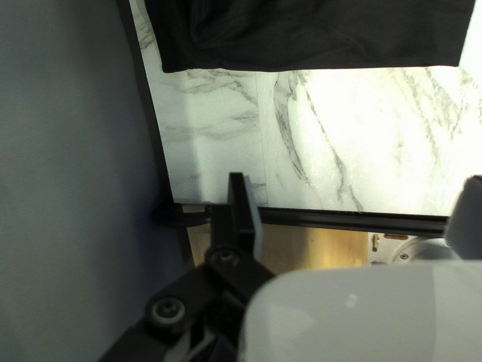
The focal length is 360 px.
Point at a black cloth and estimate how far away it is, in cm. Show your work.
Position in the image: (262, 35)
Edges: (155, 36), (465, 36)
Apparent span = 465 - 155 = 310 px
True span: about 34.0 cm
Depth = focal length * true span / apparent span = 360 * 34.0 / 310 = 39.5 cm
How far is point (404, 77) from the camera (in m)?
0.395
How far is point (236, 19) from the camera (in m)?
0.421
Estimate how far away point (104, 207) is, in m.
0.482
